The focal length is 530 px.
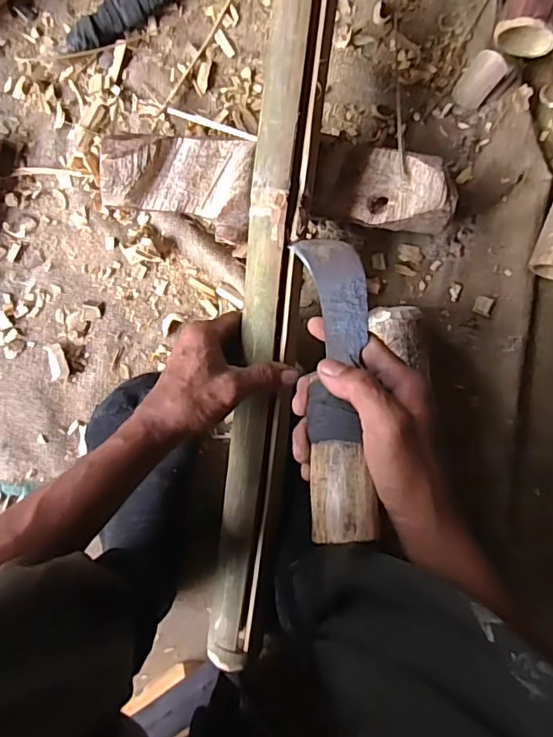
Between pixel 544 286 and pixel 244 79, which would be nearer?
pixel 244 79

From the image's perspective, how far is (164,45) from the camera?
49.0cm

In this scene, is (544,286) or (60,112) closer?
(60,112)

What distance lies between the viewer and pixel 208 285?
532 mm

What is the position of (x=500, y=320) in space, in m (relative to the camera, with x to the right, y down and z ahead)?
(0.231, -0.051, 0.560)

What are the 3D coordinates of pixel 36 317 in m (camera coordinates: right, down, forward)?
(-0.244, -0.052, 0.519)

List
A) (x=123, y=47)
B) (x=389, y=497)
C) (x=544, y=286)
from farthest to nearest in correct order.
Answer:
(x=544, y=286) → (x=123, y=47) → (x=389, y=497)

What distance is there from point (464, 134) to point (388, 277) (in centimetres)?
16.3

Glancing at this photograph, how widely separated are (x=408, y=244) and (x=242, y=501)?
11.99 inches

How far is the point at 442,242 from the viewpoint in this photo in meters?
0.54

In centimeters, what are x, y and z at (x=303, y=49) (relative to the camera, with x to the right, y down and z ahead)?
(2.2, -26.1, 41.0)

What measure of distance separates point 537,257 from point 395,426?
303mm

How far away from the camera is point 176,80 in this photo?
49.7cm

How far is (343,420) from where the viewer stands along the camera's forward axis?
0.37m

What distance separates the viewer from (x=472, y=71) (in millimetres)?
509

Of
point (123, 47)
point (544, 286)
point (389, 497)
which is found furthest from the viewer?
point (544, 286)

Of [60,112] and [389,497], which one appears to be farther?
[60,112]

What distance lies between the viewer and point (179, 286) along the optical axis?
0.53 meters

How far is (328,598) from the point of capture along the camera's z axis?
16.18 inches

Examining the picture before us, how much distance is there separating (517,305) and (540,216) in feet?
0.30

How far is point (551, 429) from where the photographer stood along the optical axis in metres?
0.59

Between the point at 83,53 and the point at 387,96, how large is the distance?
12.01 inches

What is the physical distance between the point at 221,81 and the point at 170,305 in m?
0.23
